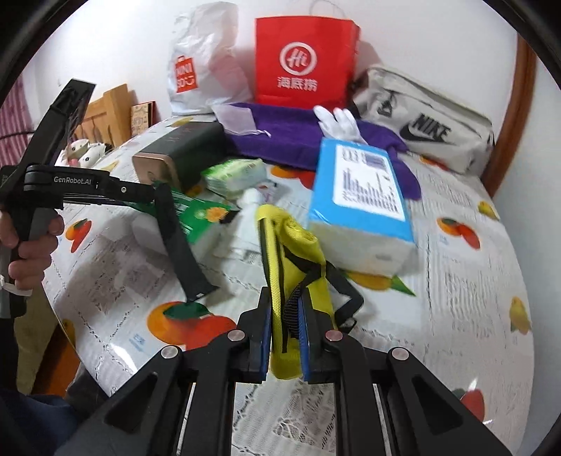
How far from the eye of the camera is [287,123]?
429mm

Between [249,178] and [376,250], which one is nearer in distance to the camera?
[376,250]

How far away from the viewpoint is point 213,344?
72 mm

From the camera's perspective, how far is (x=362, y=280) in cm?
18.6

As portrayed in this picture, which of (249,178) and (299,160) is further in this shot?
(299,160)

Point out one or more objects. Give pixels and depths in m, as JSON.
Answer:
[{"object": "yellow pouch", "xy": [291, 281], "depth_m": 0.124}, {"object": "fruit-print tablecloth", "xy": [456, 281], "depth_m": 0.185}]

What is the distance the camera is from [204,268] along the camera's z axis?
18.6 cm

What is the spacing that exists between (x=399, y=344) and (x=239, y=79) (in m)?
0.612

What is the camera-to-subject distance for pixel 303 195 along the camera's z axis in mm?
265

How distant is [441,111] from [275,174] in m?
0.401

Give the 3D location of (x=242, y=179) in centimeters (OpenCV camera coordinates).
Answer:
(-4.6, -6.3, 22.3)

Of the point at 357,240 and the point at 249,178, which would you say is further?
the point at 249,178

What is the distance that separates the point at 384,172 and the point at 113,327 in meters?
0.307

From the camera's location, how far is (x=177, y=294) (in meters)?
0.168

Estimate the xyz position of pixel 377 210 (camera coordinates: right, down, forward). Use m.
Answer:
(0.075, -0.023, 0.164)

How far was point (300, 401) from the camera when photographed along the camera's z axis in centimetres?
11.9

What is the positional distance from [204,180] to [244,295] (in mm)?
162

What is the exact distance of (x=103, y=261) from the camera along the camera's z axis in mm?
178
